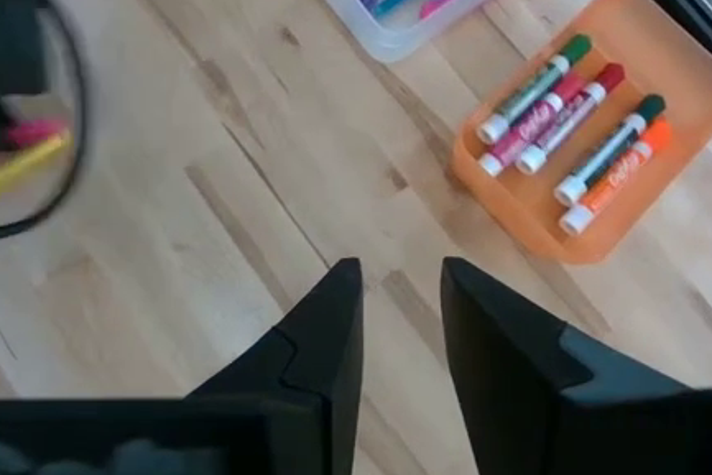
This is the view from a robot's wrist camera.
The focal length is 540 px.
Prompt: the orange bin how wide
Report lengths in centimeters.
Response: 19.4 centimetres.

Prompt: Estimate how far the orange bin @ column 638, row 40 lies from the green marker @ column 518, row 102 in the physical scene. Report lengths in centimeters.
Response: 10.8 centimetres.

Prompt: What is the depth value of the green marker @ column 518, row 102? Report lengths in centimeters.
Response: 41.3 centimetres.

